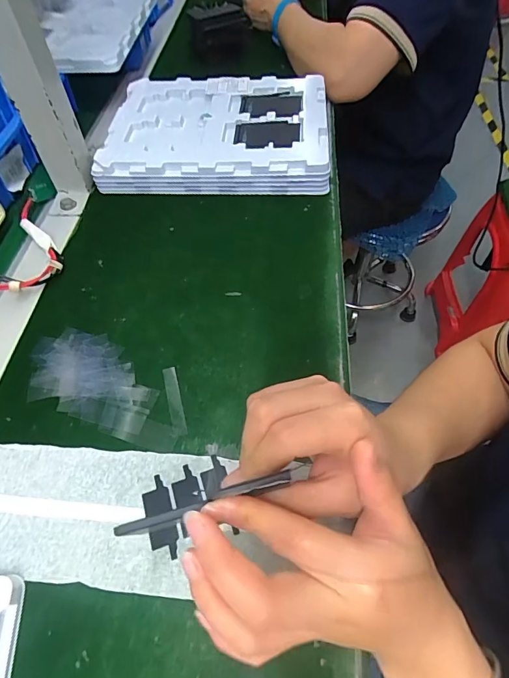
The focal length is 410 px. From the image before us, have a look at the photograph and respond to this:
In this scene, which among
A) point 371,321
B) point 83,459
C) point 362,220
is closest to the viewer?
point 83,459

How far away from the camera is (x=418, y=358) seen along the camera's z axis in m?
1.193

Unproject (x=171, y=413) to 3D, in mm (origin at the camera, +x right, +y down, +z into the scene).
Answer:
(-67, 60, 329)

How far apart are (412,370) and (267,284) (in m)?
0.907

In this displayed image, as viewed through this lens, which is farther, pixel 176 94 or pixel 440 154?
pixel 440 154

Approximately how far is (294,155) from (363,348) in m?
0.839

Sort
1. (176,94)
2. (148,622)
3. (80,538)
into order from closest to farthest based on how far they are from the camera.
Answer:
(148,622), (80,538), (176,94)

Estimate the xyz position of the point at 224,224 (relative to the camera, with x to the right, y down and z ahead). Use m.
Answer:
(-0.033, -0.126, 0.449)

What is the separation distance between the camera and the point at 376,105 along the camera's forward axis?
26.22 inches

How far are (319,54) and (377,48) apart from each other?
79 mm

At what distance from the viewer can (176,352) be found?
1.182 ft

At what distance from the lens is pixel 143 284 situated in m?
0.410

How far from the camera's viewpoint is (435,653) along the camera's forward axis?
19.6 centimetres

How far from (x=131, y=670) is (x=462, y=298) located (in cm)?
150.1

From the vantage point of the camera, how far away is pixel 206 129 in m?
0.504

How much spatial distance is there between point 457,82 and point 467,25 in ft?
0.277

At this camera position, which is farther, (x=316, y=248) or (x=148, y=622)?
(x=316, y=248)

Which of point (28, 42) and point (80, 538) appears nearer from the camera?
point (80, 538)

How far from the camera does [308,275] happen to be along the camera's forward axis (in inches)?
15.96

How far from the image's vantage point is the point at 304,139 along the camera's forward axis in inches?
18.68

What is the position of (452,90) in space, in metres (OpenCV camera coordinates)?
(0.336, -0.421, 0.688)

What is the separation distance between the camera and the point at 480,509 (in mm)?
293

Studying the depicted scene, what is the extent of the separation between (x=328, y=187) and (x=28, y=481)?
41.6 centimetres
